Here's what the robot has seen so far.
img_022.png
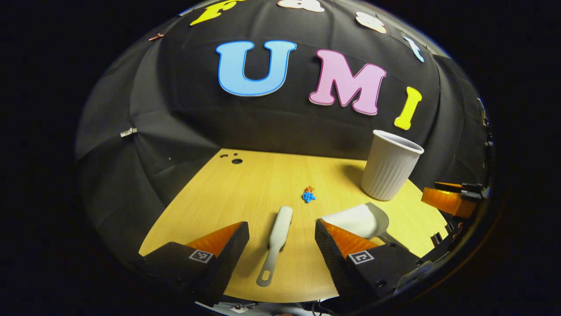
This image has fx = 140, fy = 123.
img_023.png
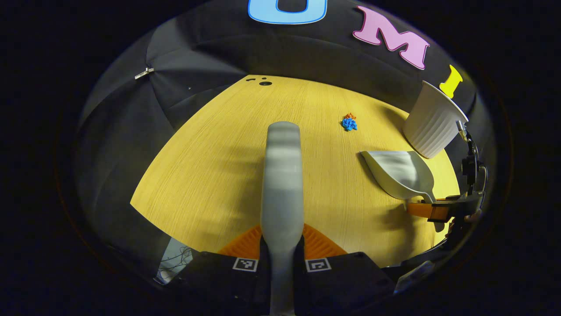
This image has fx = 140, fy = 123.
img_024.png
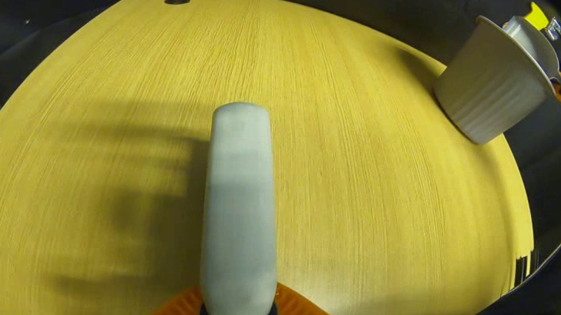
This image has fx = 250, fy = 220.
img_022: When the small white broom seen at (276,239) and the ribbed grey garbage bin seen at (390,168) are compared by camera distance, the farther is the ribbed grey garbage bin.
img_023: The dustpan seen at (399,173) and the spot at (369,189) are 3.9 inches apart.
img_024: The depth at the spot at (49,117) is 7.2 inches.
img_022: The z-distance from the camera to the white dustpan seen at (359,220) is 12.8 inches.
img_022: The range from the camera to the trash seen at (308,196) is 17.0 inches.
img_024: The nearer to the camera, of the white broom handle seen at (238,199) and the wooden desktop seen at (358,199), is the white broom handle.
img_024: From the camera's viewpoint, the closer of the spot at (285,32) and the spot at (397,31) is the spot at (285,32).
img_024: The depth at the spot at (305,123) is 11.0 inches.
